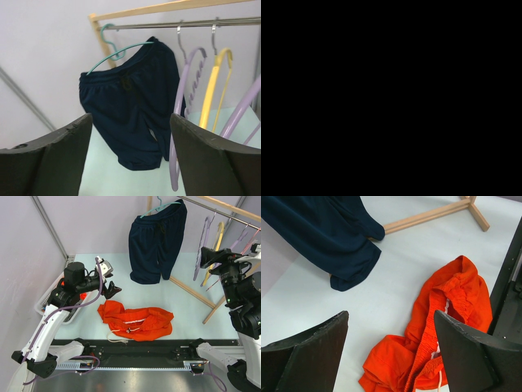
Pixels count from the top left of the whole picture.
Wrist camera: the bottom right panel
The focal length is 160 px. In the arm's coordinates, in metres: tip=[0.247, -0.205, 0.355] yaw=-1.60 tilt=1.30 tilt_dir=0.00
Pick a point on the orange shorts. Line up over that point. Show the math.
Orange shorts: at (426, 337)
Where the gripper would land: (406, 346)
Error right in the picture: about 0.052 m
Error up in the picture: about 0.020 m
Picture right, in the arm's axes = (cos(yaw), sin(yaw)) = (cos(-1.60), sin(-1.60)) = (-0.029, -1.000)
Picture up, in the arm's axes = (-sin(yaw), cos(yaw)) = (1.000, -0.029)
Move = error right * picture right + error up * picture up = 0.052 * (-0.029, -1.000) + 0.020 * (1.000, -0.029) = (0.018, -0.053) m
New position = tip + move = (0.247, -0.205) + (0.018, -0.053) = (0.265, -0.258) m
Length of the move = sqrt(0.018^2 + (-0.053)^2) = 0.056 m
Lined up before the move (within 0.02 m)? 0.056 >= 0.02, so no
